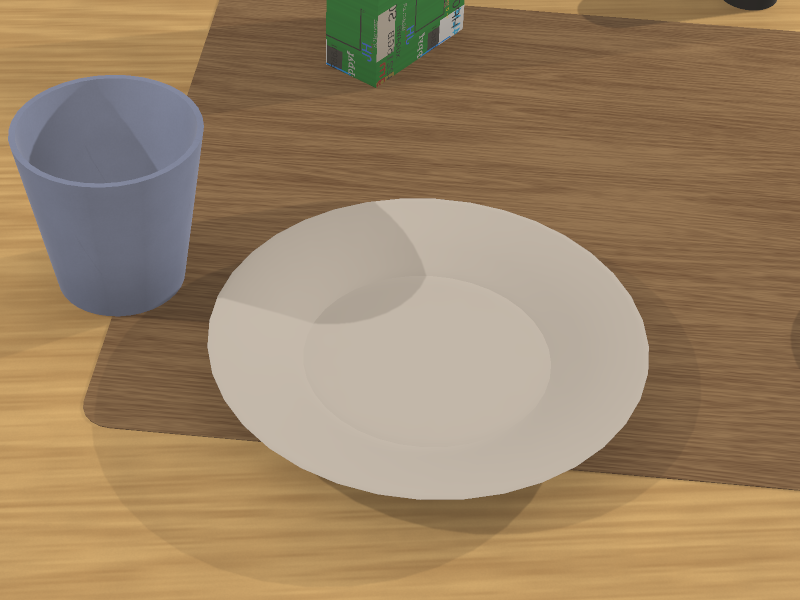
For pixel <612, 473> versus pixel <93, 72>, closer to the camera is pixel <612, 473>.
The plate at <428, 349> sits 76 centimetres from the camera.
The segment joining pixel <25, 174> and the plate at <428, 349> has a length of 20 centimetres.
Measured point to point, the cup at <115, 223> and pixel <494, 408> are 19 centimetres apart.
